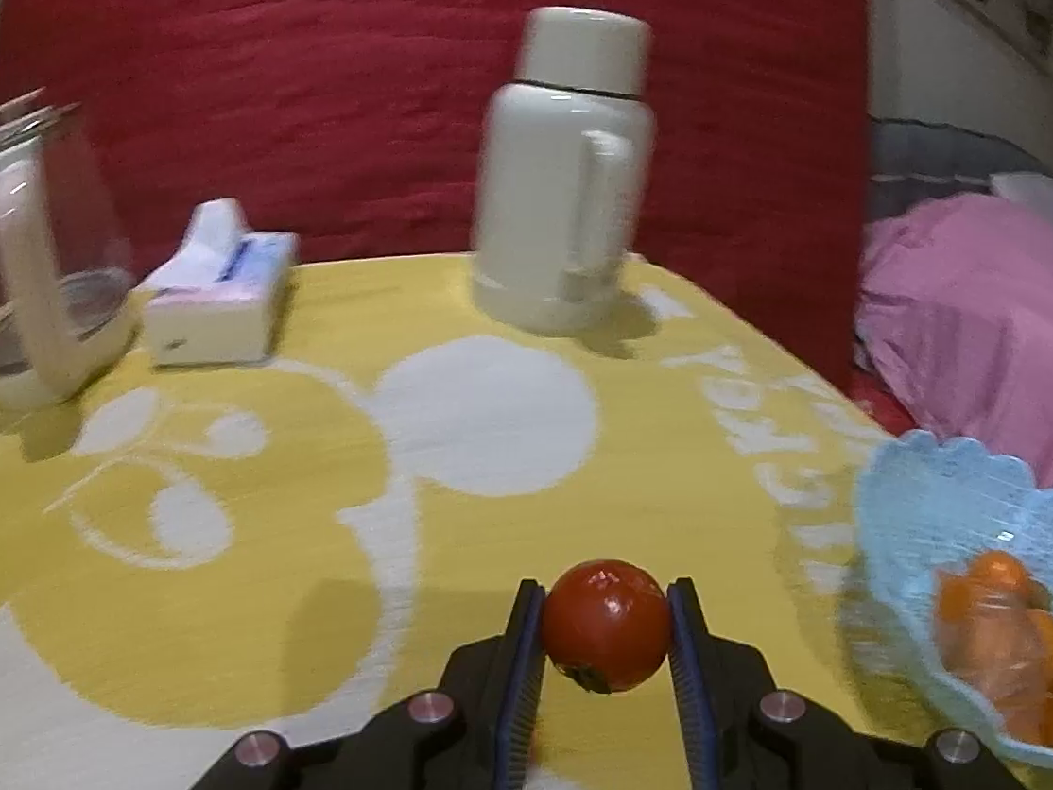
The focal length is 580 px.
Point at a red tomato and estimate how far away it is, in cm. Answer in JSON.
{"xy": [603, 626], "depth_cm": 11.0}
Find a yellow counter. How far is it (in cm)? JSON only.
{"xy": [138, 580], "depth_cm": 19.3}
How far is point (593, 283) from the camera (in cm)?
43.0
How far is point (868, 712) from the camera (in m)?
0.214
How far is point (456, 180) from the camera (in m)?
0.821
